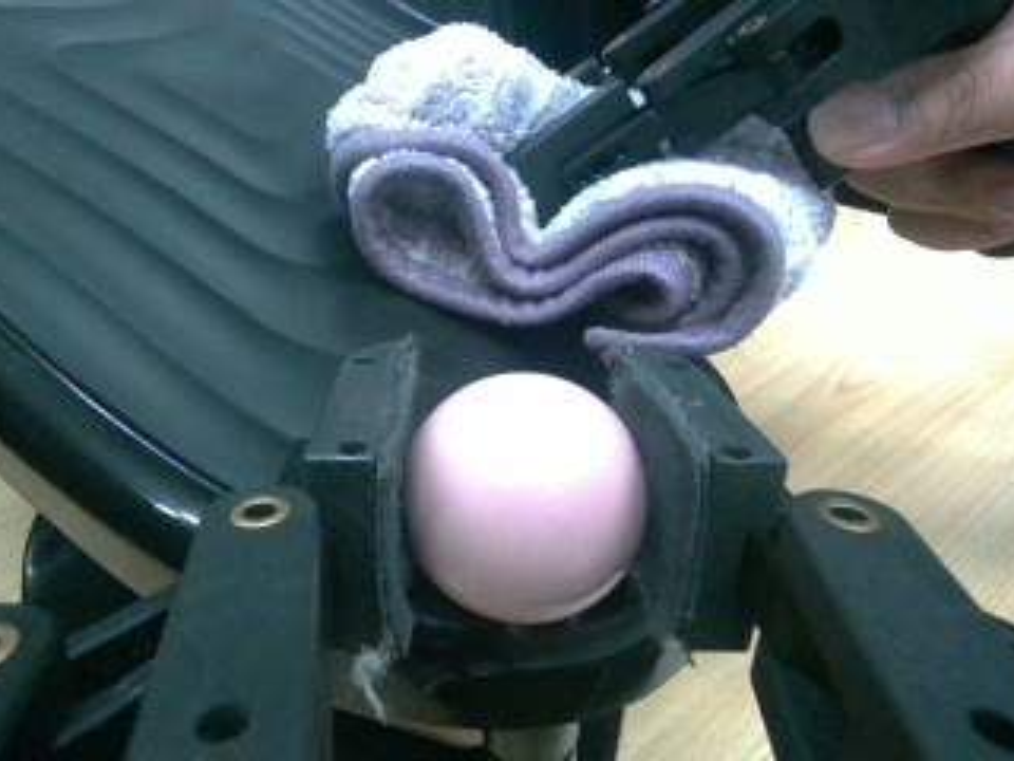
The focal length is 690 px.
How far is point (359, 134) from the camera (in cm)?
16.1
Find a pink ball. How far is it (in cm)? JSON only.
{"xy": [527, 480], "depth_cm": 8.3}
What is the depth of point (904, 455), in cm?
28.6
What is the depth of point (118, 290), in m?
0.14
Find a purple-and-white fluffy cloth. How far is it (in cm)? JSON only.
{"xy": [676, 248], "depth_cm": 15.3}
